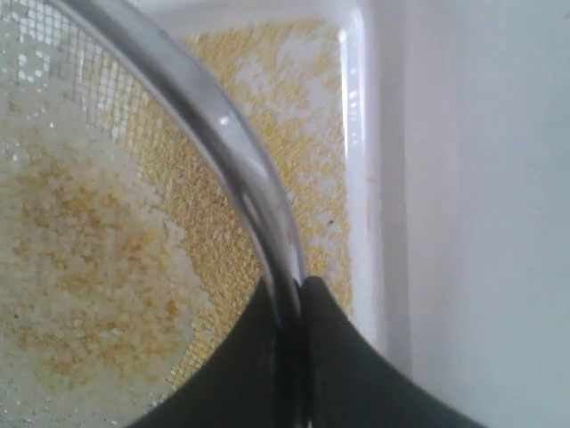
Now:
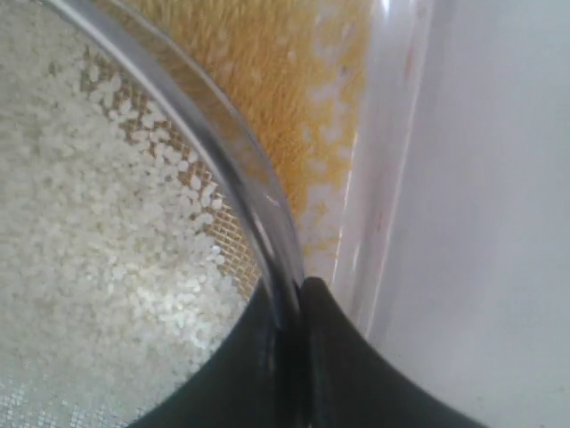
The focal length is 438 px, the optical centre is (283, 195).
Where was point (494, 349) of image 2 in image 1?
out of view
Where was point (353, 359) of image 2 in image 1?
on the gripper
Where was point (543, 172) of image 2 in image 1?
[517, 281]
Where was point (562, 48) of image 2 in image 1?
[505, 175]
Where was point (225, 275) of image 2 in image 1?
hidden
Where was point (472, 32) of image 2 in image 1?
[425, 169]
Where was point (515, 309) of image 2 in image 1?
[525, 412]
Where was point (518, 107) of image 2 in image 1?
[479, 225]
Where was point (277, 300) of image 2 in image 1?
on the gripper
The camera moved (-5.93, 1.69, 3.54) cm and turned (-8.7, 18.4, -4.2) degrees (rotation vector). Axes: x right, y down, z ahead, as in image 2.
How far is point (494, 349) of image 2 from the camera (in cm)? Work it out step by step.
In image 1: out of view, so can't triangulate
Depth ≈ 17.4 cm
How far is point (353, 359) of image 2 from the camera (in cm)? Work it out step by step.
In image 1: it moves with the camera, so can't triangulate
Depth ≈ 7.7 cm
